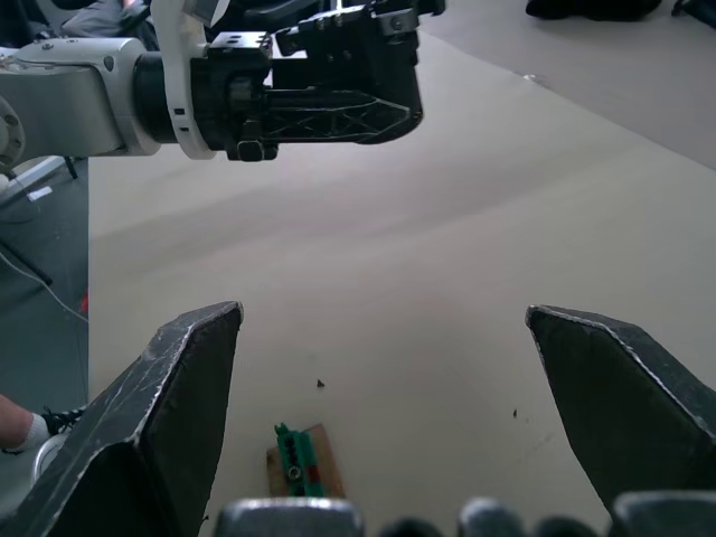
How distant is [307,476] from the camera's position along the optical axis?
183mm

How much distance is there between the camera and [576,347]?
84 mm

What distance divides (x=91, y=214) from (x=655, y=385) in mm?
396

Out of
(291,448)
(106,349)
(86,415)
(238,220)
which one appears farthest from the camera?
(238,220)

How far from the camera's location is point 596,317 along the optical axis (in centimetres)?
8.4

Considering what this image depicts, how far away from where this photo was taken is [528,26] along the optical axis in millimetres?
494

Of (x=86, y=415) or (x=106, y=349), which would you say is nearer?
(x=86, y=415)

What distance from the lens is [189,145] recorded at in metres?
0.228

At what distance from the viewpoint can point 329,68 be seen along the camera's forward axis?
20.6 centimetres

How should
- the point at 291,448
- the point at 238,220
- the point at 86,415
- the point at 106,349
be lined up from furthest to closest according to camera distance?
the point at 238,220
the point at 106,349
the point at 291,448
the point at 86,415

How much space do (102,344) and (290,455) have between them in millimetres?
143

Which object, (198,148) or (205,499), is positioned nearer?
(205,499)

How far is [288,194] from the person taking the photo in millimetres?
336

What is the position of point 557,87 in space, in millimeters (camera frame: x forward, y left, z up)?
(388, -175, 156)

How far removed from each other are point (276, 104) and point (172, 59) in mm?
52

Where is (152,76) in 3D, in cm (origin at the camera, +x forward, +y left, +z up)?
(21.8, 10.4, 9.4)

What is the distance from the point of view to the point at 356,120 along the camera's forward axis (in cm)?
20.9

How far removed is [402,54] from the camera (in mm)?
198

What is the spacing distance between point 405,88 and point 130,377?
0.179 m

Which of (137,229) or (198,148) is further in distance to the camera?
(137,229)

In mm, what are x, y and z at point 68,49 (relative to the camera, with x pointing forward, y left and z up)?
(214, 144, 106)

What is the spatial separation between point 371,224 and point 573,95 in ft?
0.736

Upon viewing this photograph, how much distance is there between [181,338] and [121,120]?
0.648 feet
